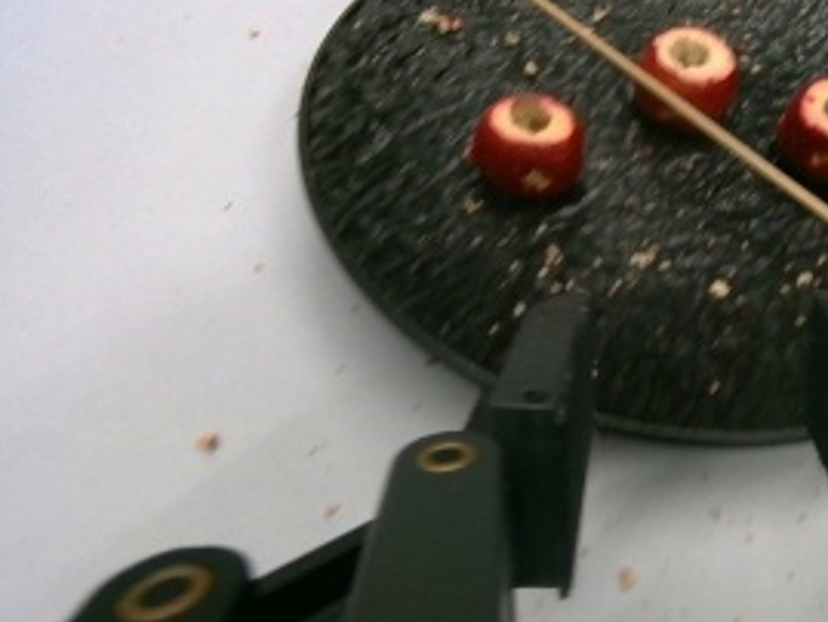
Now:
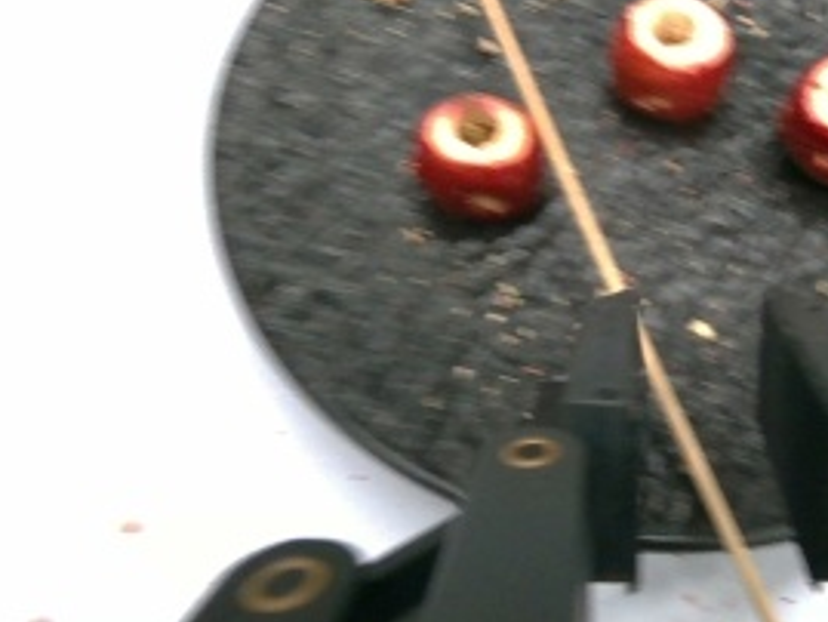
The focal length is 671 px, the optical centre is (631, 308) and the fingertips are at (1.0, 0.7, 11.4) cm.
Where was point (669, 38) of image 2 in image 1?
[686, 61]
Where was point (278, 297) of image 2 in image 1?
[363, 242]
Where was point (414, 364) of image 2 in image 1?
[472, 302]
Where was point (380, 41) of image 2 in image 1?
[441, 60]
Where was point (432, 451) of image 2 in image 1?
[492, 361]
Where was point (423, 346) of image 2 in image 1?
[481, 289]
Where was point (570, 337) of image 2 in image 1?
[608, 292]
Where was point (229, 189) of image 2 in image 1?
[315, 159]
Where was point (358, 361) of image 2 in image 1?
[425, 296]
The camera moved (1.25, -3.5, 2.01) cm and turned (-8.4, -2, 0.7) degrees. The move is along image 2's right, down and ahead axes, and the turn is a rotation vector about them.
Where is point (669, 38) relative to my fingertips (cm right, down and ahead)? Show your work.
Match in image 1: (686, 61)
Lens distortion: small
With the camera's turn undone = (686, 61) rotated by (8.4, 2, -0.7) degrees = (710, -60)
Disparity in y = -60 - 38 = -98 px
Pixels from centre = -60 - 308 = -368 px
Depth = (focal length · move down - pixels from centre · move ahead) / disparity = (671 · (-3.5) - (-368) · 2.01) / (-98) = (-2348.5 - (-739.68)) / (-98) = -1608.82 / (-98) = 16.4 cm
Right of the camera = (x - centre x) · depth / focal length = (669 - 631) · 16.4 / 671 = 0.9 cm
Down from the camera = (y - centre y) · depth / focal length = (38 - 308) · 16.4 / 671 = -6.6 cm
Offset = (right, down, depth) - fingertips = (0.9, -6.6, 16.4) - (1.0, 0.7, 11.4) = (-0.1, -7.3, 5.0) cm
Would the fingertips close on that exact spot? no
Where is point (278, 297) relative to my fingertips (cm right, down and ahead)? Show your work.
Match in image 1: (363, 242)
Lens distortion: small
With the camera's turn undone = (363, 242) rotated by (8.4, 2, -0.7) degrees = (382, 145)
Disparity in y = 145 - 297 = -152 px
Pixels from centre = 145 - 308 = -163 px
Depth = (focal length · move down - pixels from centre · move ahead) / disparity = (671 · (-3.5) - (-163) · 2.01) / (-152) = (-2348.5 - (-327.63)) / (-152) = -2020.87 / (-152) = 13.3 cm
Right of the camera = (x - centre x) · depth / focal length = (278 - 631) · 13.3 / 671 = -7.0 cm
Down from the camera = (y - centre y) · depth / focal length = (297 - 308) · 13.3 / 671 = -0.2 cm
Offset = (right, down, depth) - fingertips = (-7.0, -0.2, 13.3) - (1.0, 0.7, 11.4) = (-8.0, -0.9, 1.9) cm
Would the fingertips close on that exact spot? no
